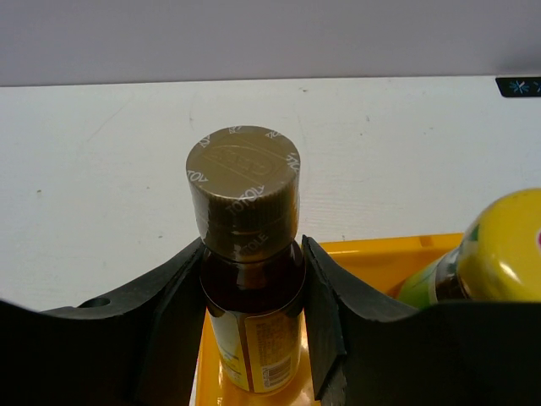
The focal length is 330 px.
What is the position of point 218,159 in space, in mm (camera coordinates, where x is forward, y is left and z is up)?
(96, 15, 14)

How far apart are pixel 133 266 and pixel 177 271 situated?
0.672 feet

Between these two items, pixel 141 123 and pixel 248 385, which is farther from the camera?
pixel 141 123

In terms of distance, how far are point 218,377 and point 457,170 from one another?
0.267m

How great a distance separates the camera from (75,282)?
28.2 centimetres

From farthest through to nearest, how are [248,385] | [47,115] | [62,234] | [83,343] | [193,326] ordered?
[47,115]
[62,234]
[248,385]
[193,326]
[83,343]

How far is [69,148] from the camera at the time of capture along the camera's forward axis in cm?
36.9

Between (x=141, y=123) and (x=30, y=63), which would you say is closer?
(x=141, y=123)

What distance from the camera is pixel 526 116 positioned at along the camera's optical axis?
1.077ft

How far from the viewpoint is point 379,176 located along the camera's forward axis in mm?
309

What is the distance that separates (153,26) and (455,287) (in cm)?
38.3

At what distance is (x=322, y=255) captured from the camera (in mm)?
119

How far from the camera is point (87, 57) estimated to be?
1.284 feet

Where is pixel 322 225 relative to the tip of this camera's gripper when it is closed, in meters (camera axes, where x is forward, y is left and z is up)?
(0.138, -0.051, 0.002)

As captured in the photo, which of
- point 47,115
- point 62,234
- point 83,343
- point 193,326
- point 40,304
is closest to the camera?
point 83,343

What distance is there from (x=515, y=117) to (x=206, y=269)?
0.360m

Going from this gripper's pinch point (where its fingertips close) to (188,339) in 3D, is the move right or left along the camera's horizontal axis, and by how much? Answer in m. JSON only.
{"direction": "left", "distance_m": 0.021}

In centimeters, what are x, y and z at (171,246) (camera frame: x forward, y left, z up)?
(29.1, 8.8, -3.4)

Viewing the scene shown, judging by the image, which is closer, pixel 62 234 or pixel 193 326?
pixel 193 326

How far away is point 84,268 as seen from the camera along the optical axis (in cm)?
28.8

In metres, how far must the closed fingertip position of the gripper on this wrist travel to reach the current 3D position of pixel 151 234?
0.181

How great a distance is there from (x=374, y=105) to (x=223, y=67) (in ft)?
0.588

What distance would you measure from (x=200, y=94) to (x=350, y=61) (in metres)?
0.177

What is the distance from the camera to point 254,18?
33.5cm

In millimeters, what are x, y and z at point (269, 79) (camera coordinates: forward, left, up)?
(396, 2, 154)

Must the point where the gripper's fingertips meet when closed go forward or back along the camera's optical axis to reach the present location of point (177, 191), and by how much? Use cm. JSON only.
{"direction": "forward", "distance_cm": 17.3}

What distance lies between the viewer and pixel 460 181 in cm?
29.7
